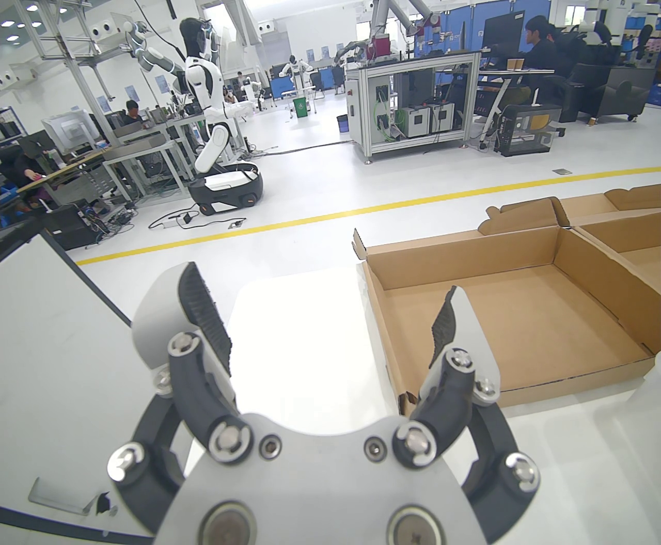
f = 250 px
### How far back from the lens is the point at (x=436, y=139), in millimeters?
That's 2759 millimeters.

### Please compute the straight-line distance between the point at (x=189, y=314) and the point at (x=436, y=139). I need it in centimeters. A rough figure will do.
It comes to 339 centimeters.

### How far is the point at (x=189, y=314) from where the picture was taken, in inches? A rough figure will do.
Around 3 inches.

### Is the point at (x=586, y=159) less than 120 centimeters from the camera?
No.

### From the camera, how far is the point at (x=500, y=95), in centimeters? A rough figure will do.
It's roughly 233 centimeters from the lens.

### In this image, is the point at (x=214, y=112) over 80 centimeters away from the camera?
Yes.

